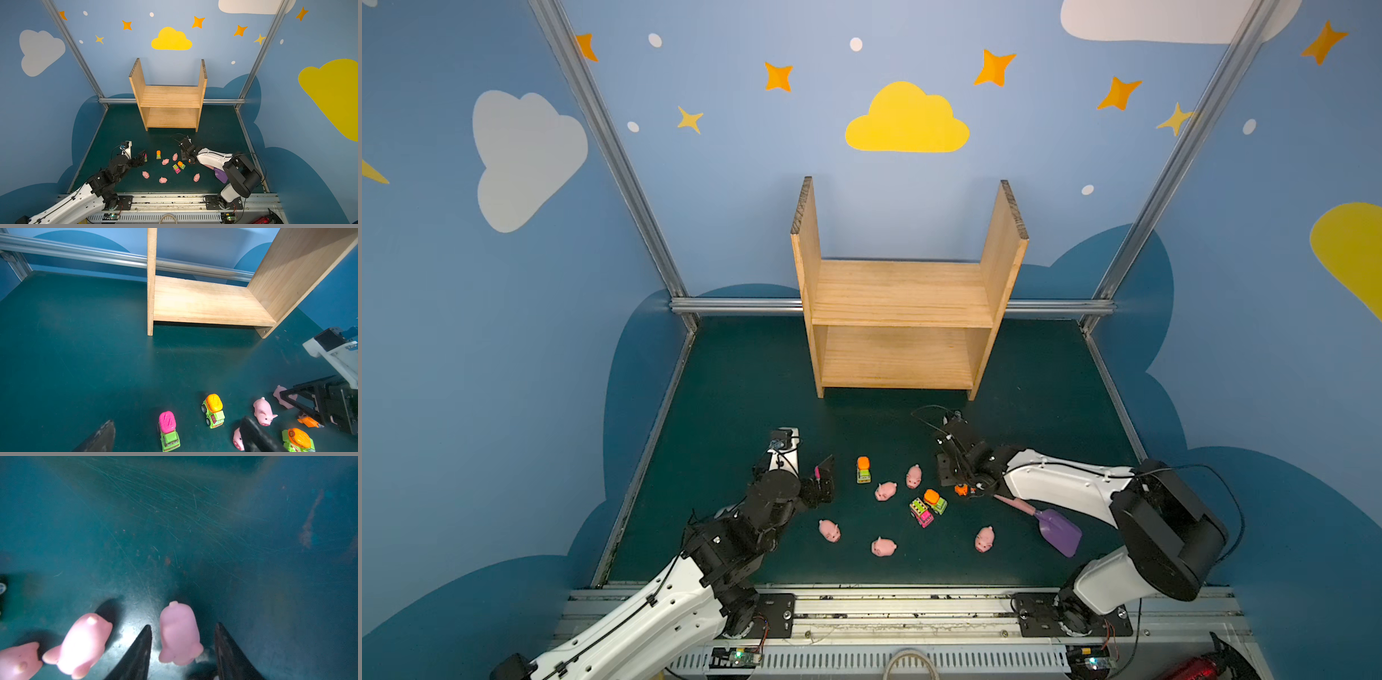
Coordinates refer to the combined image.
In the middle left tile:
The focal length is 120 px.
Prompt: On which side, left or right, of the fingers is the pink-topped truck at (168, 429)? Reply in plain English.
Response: The lateral correction needed for the pink-topped truck at (168, 429) is to the left.

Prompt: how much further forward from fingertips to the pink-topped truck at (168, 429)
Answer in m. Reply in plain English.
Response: In the gripper's forward direction, the gap from the tips to the pink-topped truck at (168, 429) measures 0.063 m.

